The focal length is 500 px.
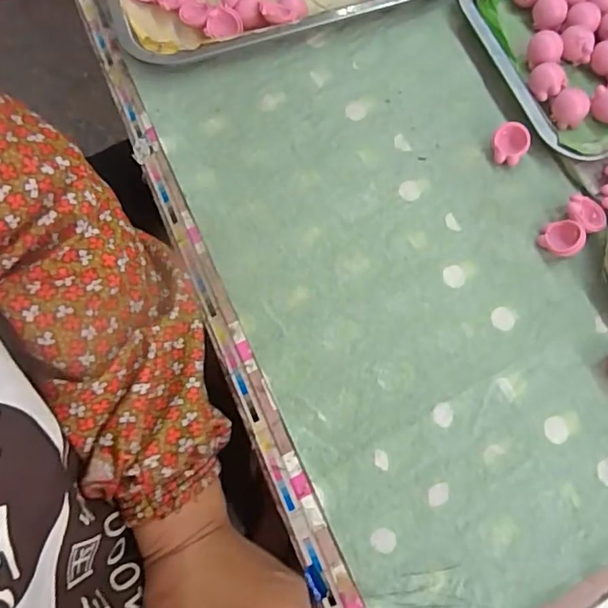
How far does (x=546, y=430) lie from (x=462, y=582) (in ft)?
0.358

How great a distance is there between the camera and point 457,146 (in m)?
0.393

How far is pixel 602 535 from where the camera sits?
1.080 ft

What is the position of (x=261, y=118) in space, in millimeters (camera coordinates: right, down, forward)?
(-33, -157, 408)

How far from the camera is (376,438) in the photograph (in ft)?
1.149

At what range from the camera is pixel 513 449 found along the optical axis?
0.346m

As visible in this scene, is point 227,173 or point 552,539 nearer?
point 552,539

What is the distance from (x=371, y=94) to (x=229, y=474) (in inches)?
12.95

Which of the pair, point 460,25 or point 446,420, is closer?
point 446,420

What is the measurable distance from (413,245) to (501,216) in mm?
77

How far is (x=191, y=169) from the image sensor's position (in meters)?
0.401

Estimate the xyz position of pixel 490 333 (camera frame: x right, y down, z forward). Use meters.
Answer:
(0.138, 0.018, 0.361)

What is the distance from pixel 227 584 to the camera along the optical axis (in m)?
0.313

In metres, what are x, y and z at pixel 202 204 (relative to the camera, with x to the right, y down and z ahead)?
(-0.076, -0.082, 0.397)

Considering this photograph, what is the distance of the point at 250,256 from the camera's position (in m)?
0.383

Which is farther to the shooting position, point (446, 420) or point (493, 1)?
point (493, 1)

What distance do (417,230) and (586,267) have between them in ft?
0.432

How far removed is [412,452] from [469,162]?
0.743 feet

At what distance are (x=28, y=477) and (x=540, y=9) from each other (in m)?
0.498

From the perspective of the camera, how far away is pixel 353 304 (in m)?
0.371

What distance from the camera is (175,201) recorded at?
0.397 metres
